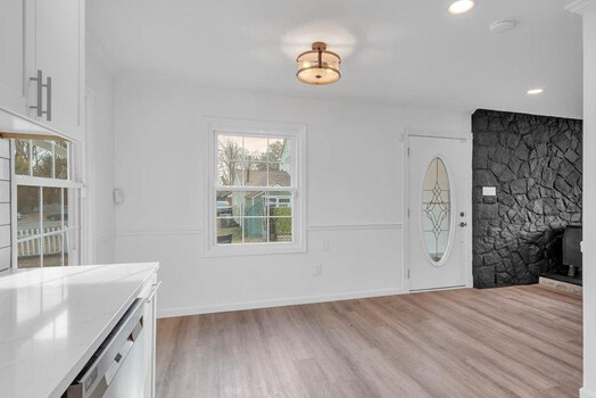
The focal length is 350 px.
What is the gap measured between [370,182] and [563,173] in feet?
10.4

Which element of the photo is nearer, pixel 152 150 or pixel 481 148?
pixel 152 150

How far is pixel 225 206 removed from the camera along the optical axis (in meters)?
3.80

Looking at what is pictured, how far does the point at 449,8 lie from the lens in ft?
6.86

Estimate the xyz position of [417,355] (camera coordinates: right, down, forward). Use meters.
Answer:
(0.93, 1.20, 2.60)

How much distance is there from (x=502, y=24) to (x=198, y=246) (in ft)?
10.6

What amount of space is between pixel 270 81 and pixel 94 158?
66.4 inches

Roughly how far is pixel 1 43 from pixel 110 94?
2.44m

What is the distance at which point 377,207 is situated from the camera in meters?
4.22

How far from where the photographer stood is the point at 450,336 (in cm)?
295

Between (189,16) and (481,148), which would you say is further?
(481,148)

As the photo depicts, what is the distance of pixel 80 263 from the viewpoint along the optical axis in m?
2.58

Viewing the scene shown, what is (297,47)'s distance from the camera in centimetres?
266

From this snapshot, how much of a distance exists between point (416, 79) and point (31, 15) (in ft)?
9.88

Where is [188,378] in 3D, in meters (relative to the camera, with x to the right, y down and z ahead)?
(-0.73, 1.20, 2.37)

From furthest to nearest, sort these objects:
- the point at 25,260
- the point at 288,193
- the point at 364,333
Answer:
1. the point at 288,193
2. the point at 364,333
3. the point at 25,260

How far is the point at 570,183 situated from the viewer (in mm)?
4981

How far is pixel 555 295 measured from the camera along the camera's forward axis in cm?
411

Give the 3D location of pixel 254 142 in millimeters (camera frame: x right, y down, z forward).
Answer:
(-477, -628, 3896)

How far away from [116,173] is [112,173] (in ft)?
0.28

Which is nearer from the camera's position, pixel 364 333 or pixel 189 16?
pixel 189 16

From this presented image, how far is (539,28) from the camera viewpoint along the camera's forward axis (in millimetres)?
2317

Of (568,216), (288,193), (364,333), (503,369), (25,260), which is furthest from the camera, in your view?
(568,216)
